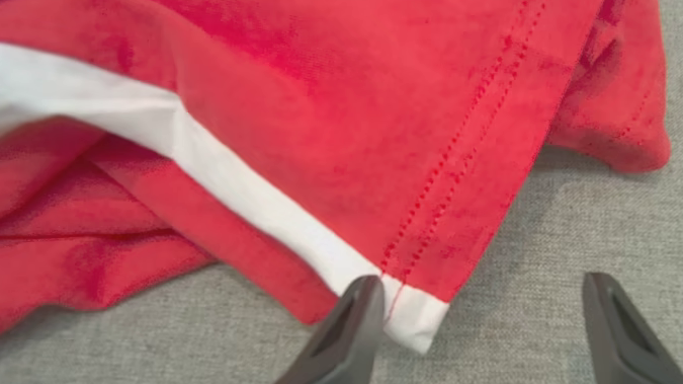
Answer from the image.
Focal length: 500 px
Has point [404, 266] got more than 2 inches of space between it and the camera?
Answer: Yes.
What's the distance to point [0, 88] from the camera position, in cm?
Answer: Point [0, 88] sits about 13.3 centimeters away.
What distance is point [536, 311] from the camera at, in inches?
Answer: Estimated at 5.0 inches.
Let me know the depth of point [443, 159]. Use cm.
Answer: 11.0 centimeters.
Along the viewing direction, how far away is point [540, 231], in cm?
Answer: About 13.9 centimeters from the camera.
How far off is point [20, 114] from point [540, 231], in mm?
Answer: I'd say 133 millimeters.
